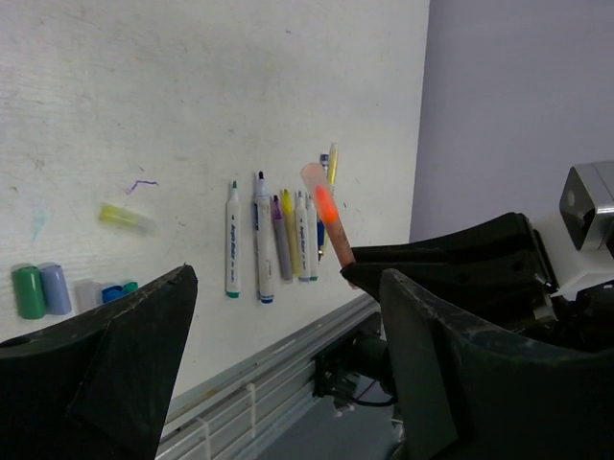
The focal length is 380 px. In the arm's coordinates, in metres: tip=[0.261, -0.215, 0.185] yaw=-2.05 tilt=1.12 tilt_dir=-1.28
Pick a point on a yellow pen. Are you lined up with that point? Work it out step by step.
Yellow pen: at (286, 200)
Spot straight below the gripper: (75, 229)
Gap right in the image ≈ 0.215 m
Gap up in the image ≈ -0.001 m
Image right, in the arm's axes = (cos(yaw), sin(yaw)) = (cos(-2.05), sin(-2.05)) = (-0.461, -0.887)
Image up, in the arm's axes = (-sin(yaw), cos(yaw)) = (0.887, -0.461)
Move = gap right · image right + gap up · image up = 0.215 · (-0.461, -0.887) + (-0.001) · (0.887, -0.461) = (-0.100, -0.190) m
New position = tip + move = (0.261, -0.215) + (-0.100, -0.190) = (0.161, -0.405) m
Length of the move = √((-0.100)² + (-0.190)²) = 0.215 m
Lined up (within 0.02 m)? 0.215 ≥ 0.02, so no
